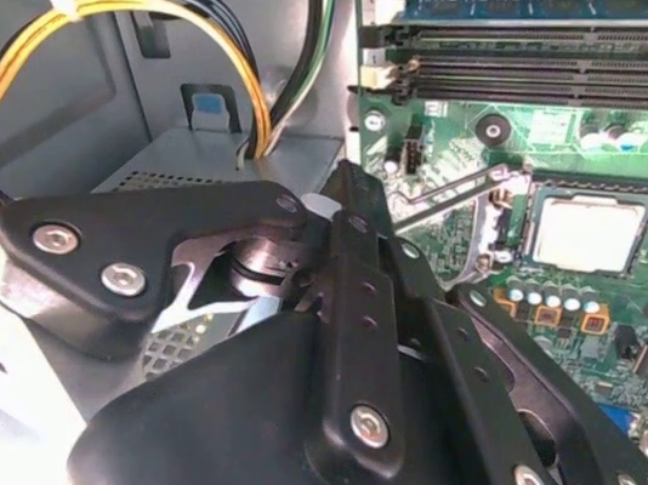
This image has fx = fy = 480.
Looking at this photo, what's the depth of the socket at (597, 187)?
6.7 in
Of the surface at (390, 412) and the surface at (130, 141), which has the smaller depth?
The surface at (390, 412)
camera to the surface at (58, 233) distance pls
2.9 in
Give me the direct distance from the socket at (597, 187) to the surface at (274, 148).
4.9 in
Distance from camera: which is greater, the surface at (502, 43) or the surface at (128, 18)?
The surface at (128, 18)
